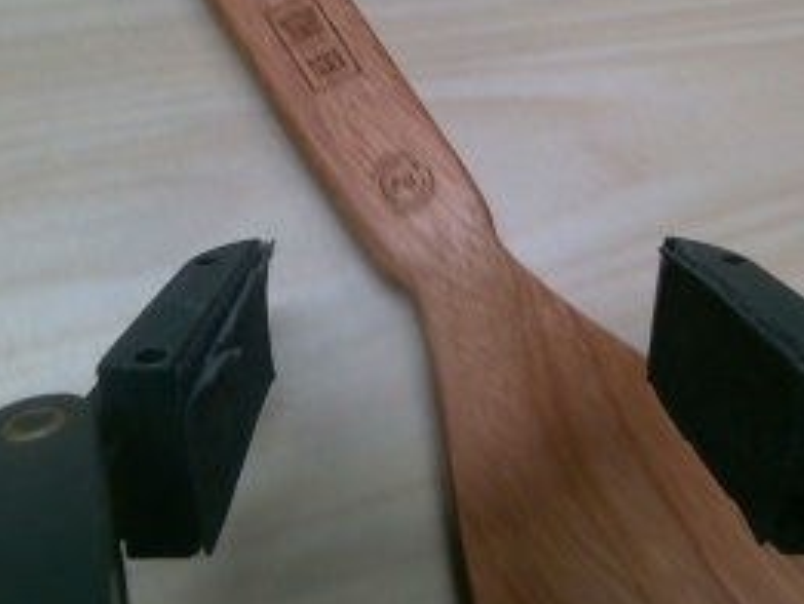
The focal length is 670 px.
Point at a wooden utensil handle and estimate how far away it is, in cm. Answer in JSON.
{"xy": [371, 143], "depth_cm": 13.1}
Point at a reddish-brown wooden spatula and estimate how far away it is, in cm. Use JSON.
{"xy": [602, 528], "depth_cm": 9.8}
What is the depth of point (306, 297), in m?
0.127
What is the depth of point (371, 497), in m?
0.119
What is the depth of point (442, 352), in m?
0.122
